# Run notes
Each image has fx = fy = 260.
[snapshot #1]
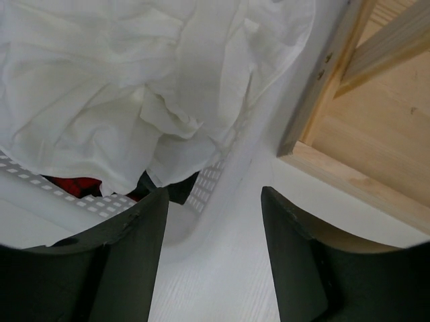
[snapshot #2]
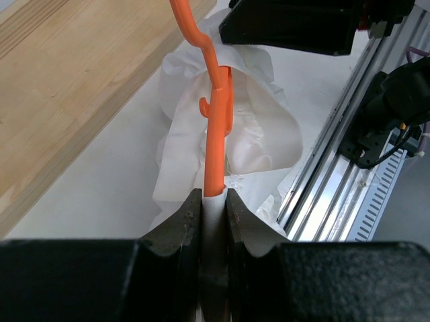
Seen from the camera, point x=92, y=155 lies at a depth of 0.435 m.
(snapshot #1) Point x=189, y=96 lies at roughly 0.193 m from the camera.
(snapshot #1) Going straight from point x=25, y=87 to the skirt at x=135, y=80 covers 0.066 m.
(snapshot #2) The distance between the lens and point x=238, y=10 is 0.170 m.
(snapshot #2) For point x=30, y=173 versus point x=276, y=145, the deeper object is point x=30, y=173.
